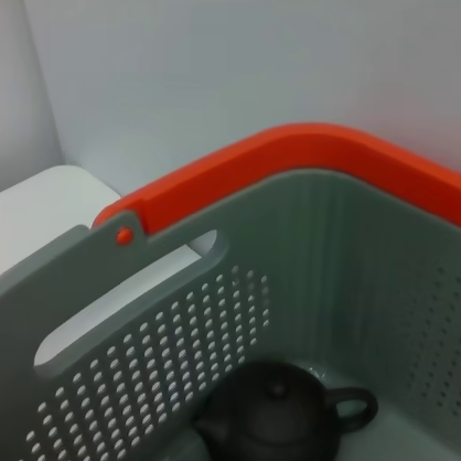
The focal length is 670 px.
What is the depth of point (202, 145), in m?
0.482
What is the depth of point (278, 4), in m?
0.365
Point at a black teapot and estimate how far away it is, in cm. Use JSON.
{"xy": [269, 411], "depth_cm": 37.4}
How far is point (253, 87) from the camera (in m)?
0.411
